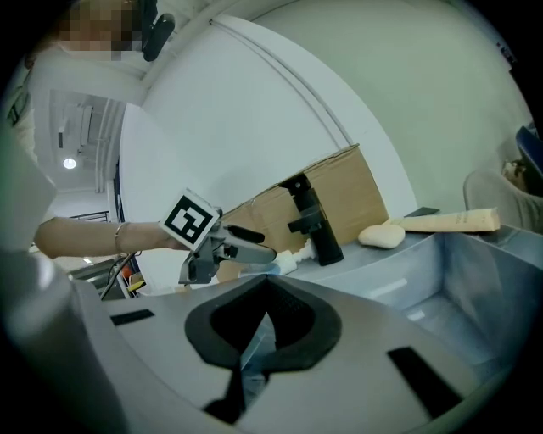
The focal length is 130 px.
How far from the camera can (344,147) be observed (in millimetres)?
271

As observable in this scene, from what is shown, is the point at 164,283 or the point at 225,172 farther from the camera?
the point at 164,283

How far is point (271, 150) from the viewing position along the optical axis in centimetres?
35.2

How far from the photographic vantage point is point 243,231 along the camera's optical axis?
0.913ft

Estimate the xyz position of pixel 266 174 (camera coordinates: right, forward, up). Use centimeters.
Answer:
(-1.2, 36.6, 11.9)

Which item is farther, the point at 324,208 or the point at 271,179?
the point at 271,179

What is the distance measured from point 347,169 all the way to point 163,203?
908 millimetres

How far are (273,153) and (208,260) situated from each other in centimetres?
31.8

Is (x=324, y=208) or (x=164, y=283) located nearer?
(x=324, y=208)

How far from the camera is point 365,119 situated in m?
0.225

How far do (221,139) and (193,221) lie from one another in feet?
1.307

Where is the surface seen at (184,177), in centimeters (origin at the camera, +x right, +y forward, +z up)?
(-40.4, 52.4, 17.4)

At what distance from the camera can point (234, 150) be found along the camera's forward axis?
1.313ft

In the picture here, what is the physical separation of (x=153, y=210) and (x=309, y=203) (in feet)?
3.422

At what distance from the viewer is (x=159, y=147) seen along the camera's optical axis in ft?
2.045

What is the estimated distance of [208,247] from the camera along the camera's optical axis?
0.173 meters

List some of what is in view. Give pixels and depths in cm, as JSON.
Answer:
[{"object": "bottle", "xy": [285, 263], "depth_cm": 25.0}]

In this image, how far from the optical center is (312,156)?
312mm
